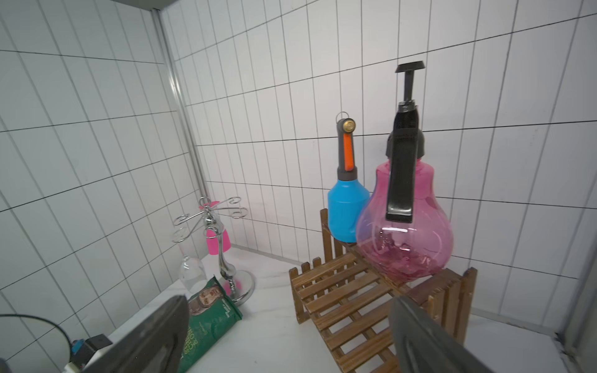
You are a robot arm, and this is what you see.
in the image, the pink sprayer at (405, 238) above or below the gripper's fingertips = above
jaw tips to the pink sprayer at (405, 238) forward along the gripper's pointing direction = 0.182 m
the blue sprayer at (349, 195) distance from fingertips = 0.352 m
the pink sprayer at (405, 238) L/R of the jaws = right
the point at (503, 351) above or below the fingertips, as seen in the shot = below
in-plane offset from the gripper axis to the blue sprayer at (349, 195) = 0.118 m to the right / 0.116 m down
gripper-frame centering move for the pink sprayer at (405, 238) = 0.168 m to the right / 0.113 m down
